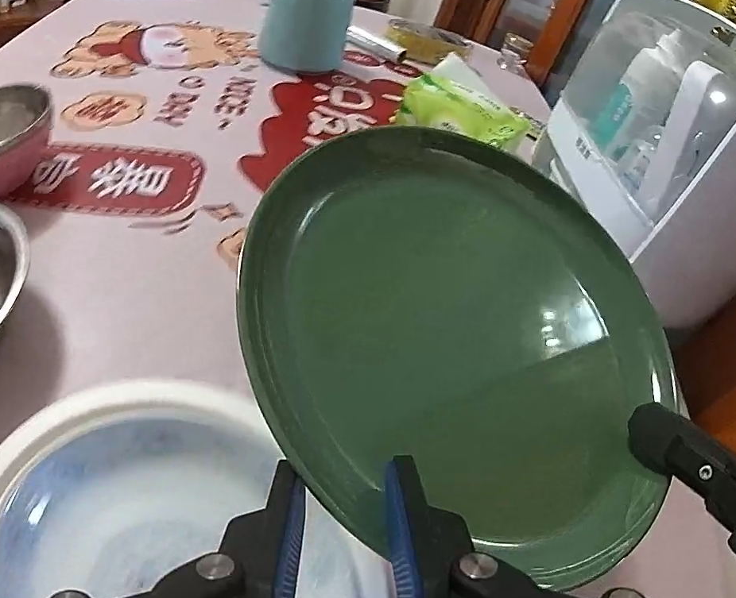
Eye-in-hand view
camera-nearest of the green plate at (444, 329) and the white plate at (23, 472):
green plate
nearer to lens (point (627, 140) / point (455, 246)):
point (455, 246)
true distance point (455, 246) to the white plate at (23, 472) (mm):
239
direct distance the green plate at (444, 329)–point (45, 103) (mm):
379
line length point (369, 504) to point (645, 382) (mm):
131
